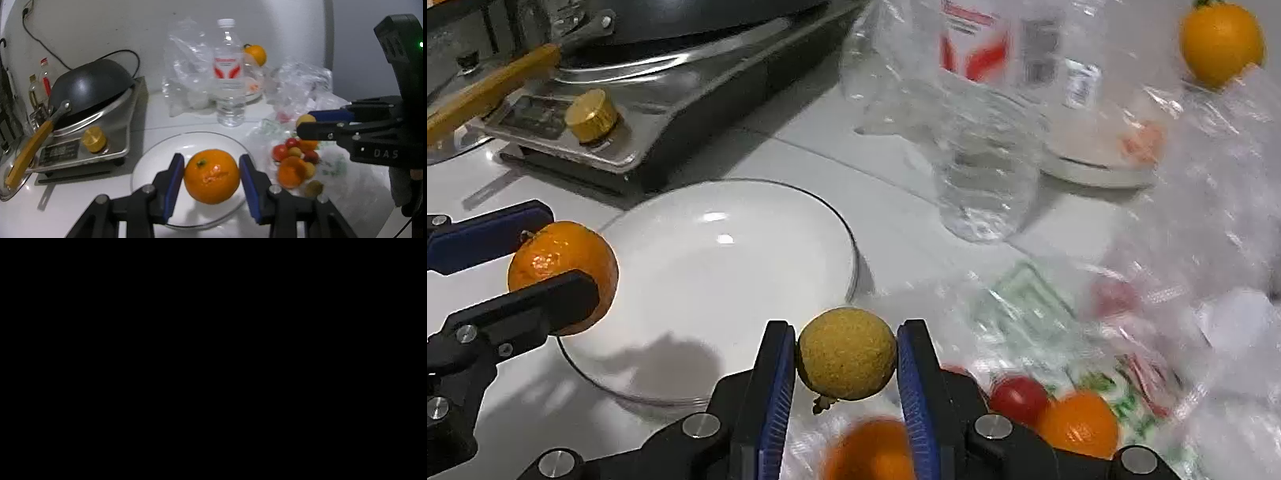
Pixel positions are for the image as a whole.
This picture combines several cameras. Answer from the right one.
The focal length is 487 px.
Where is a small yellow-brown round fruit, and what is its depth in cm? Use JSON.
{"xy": [848, 351], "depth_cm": 11.1}
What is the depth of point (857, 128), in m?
0.441
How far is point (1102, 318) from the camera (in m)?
0.206
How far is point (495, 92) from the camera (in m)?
0.364
